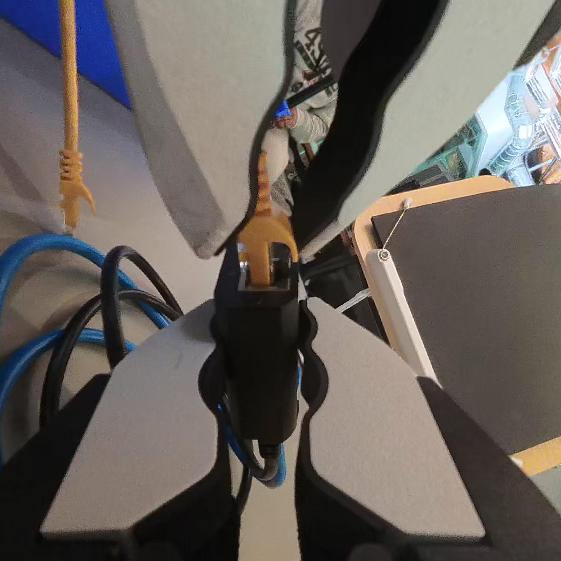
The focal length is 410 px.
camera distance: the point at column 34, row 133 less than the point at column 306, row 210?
No

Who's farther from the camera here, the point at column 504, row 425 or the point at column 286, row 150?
Of the two, the point at column 504, row 425 and the point at column 286, row 150, the farther is the point at column 286, row 150.

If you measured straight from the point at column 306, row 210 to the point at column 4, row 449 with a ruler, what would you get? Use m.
The straight-line distance between the point at column 306, row 210 and the point at column 4, row 449 is 0.121 meters.

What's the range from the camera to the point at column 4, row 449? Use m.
The distance between the camera and the point at column 4, row 449 comes out to 0.122 meters.

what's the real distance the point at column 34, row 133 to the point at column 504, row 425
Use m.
Going straight from the point at column 34, row 133 to the point at column 504, row 425 covers 0.465 meters.

